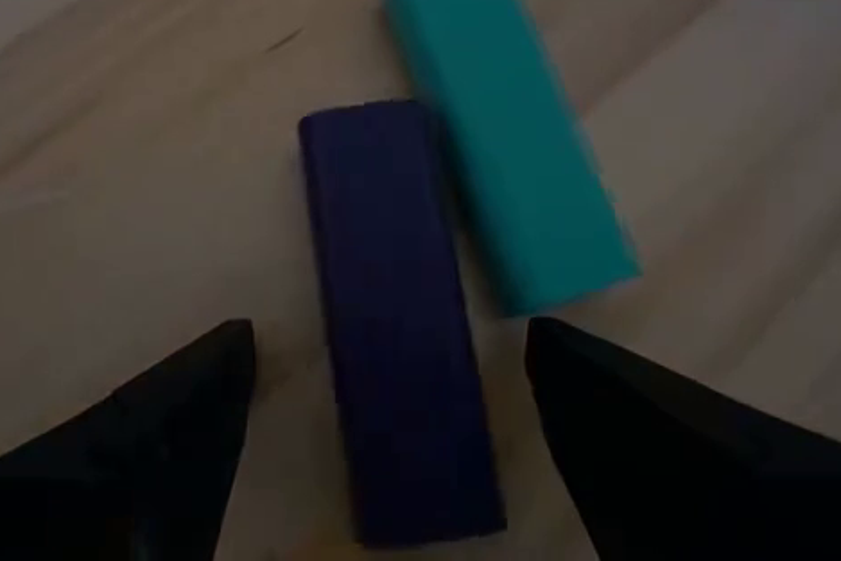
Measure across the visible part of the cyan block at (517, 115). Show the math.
Actual size ≈ 2.3 cm
Endpoints: (450, 142), (566, 97)
Apparent size = √((566 - 450)² + (142 - 97)²) = 124 px
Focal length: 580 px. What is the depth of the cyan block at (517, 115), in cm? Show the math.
Depth = focal length × actual size / apparent size = 580 × 2.3 / 124 = 10.8 cm
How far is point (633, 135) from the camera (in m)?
0.12
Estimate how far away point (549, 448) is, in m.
0.10
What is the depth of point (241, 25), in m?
0.12
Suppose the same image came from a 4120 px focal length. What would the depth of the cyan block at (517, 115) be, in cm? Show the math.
Depth = focal length × actual size / apparent size = 4120 × 2.3 / 124 = 76.4 cm
